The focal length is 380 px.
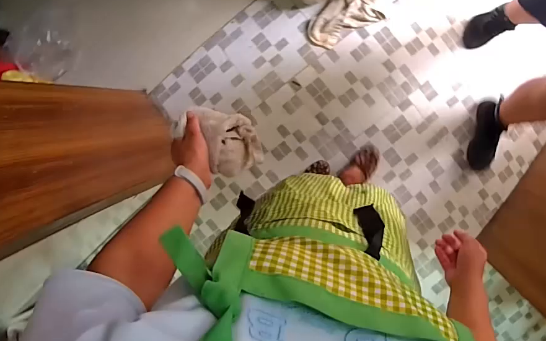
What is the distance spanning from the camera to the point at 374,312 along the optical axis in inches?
9.83

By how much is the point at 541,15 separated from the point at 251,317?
82.8 cm

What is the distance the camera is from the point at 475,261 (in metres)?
0.522

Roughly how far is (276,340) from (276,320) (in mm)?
15

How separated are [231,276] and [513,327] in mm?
1691

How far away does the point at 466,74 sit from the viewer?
122.8 cm

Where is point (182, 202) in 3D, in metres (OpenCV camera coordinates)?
(-0.119, 0.043, 0.489)

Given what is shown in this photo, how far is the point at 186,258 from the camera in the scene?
0.280m

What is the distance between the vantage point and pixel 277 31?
127.9cm

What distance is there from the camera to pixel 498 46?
3.777ft

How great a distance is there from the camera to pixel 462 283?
52.1 centimetres

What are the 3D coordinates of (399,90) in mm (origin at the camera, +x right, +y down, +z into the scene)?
(444, -281, 1271)

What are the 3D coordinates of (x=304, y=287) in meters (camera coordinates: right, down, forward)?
(0.019, 0.081, 0.256)

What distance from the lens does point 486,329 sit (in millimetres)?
429

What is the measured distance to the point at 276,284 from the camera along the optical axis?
25.6 centimetres
